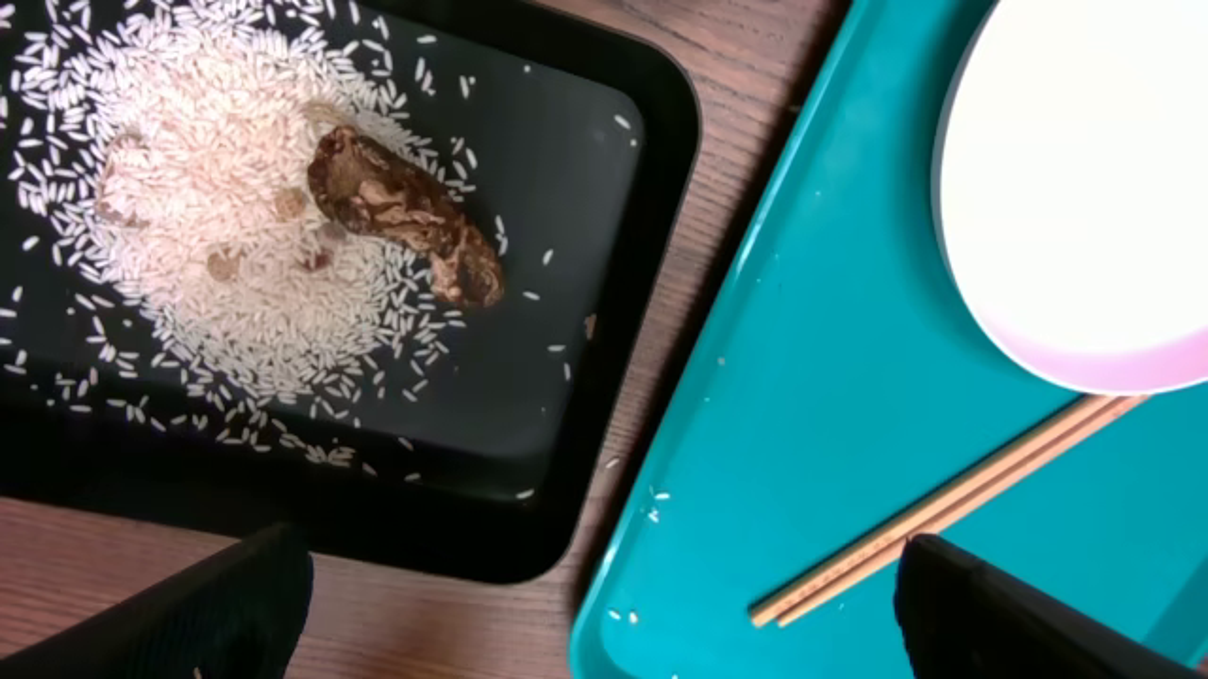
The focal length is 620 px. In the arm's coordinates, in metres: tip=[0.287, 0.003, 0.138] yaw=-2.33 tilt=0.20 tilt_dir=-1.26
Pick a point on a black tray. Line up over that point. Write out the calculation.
Black tray: at (504, 427)
Where the gripper would land: (567, 326)
Gap right in the image ≈ -0.024 m
Gap up in the image ≈ -0.041 m
Image right, in the arm's axes = (cos(yaw), sin(yaw)) = (cos(-2.33), sin(-2.33)) = (-0.688, -0.725)
Image up, in the arm's axes = (-sin(yaw), cos(yaw)) = (0.725, -0.688)
Move = gap right × image right + gap up × image up = -0.024 × (-0.688, -0.725) + (-0.041) × (0.725, -0.688) = (-0.013, 0.046) m
New position = tip + move = (0.287, 0.003) + (-0.013, 0.046) = (0.274, 0.049) m
Length of the move = √((-0.013)² + 0.046²) = 0.048 m
Lined up before the move (within 0.02 m)? 0.048 ≥ 0.02, so no
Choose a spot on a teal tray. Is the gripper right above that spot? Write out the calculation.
Teal tray: at (850, 395)
Where the gripper would land: (567, 326)
Gap right in the image ≈ 0.117 m
Gap up in the image ≈ -0.031 m
Image right, in the arm's axes = (cos(yaw), sin(yaw)) = (cos(-2.33), sin(-2.33)) = (-0.688, -0.725)
Image up, in the arm's axes = (-sin(yaw), cos(yaw)) = (0.725, -0.688)
Move = gap right × image right + gap up × image up = 0.117 × (-0.688, -0.725) + (-0.031) × (0.725, -0.688) = (-0.103, -0.063) m
New position = tip + move = (0.287, 0.003) + (-0.103, -0.063) = (0.184, -0.060) m
Length of the move = √((-0.103)² + (-0.063)²) = 0.121 m
Lined up (within 0.02 m)? 0.121 ≥ 0.02, so no
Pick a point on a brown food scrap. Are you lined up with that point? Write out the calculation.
Brown food scrap: at (374, 191)
Where the gripper would land: (567, 326)
Gap right in the image ≈ -0.059 m
Gap up in the image ≈ 0.051 m
Image right, in the arm's axes = (cos(yaw), sin(yaw)) = (cos(-2.33), sin(-2.33)) = (-0.688, -0.725)
Image up, in the arm's axes = (-sin(yaw), cos(yaw)) = (0.725, -0.688)
Move = gap right × image right + gap up × image up = -0.059 × (-0.688, -0.725) + 0.051 × (0.725, -0.688) = (0.078, 0.008) m
New position = tip + move = (0.287, 0.003) + (0.078, 0.008) = (0.365, 0.011) m
Length of the move = √(0.078² + 0.008²) = 0.078 m
Lined up (within 0.02 m)? 0.078 ≥ 0.02, so no
